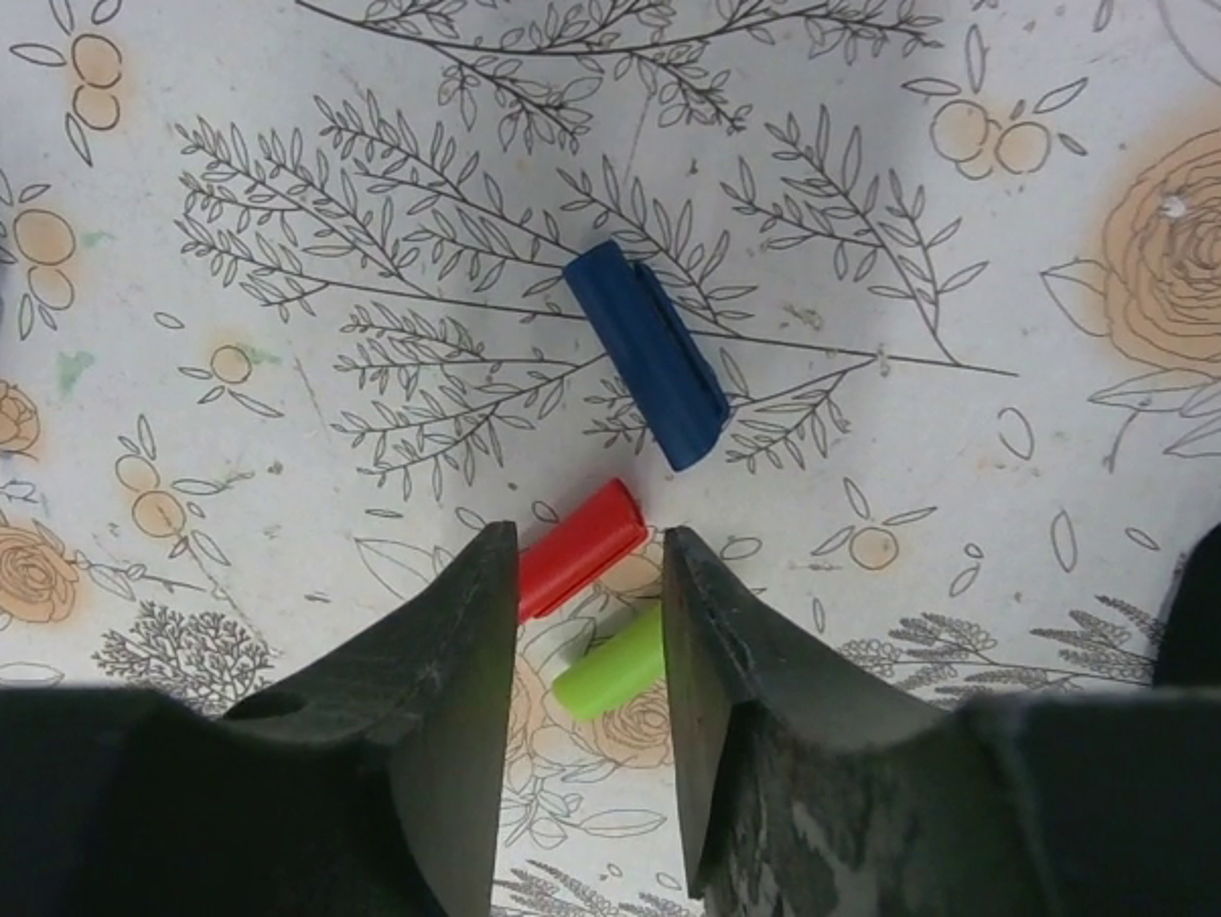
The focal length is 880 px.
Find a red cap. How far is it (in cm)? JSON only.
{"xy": [589, 542], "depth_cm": 16.8}
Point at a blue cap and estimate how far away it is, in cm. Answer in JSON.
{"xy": [641, 333], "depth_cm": 15.2}
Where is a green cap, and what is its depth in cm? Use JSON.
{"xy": [619, 668], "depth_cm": 17.9}
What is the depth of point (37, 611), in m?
0.207
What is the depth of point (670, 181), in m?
0.150
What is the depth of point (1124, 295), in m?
0.147
